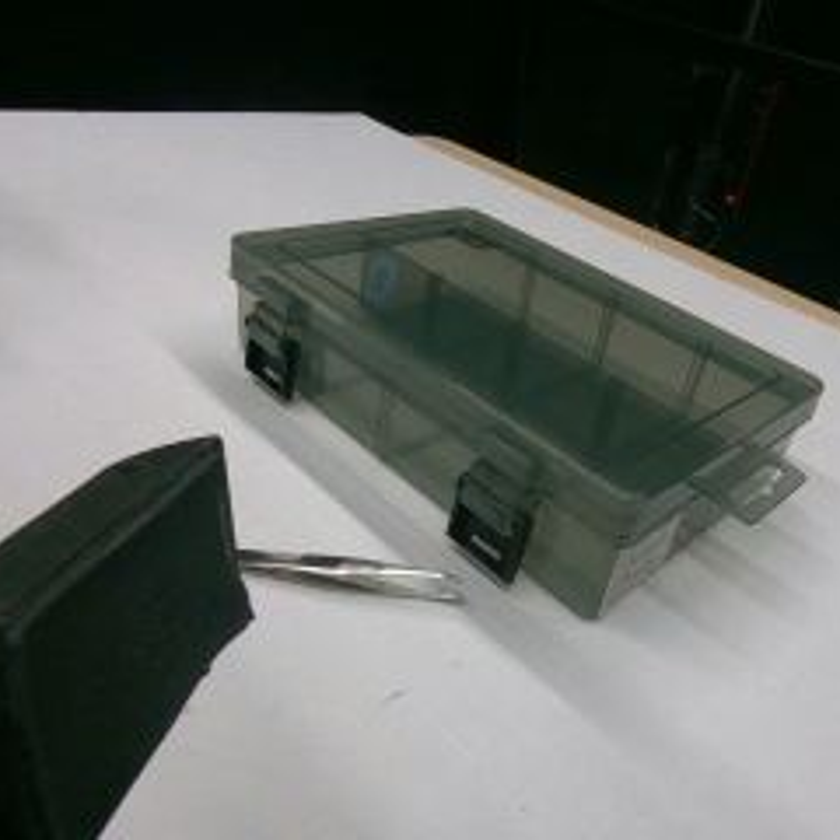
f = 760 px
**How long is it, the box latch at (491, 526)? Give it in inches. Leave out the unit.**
1.5

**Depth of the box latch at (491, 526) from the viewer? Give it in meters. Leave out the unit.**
0.221

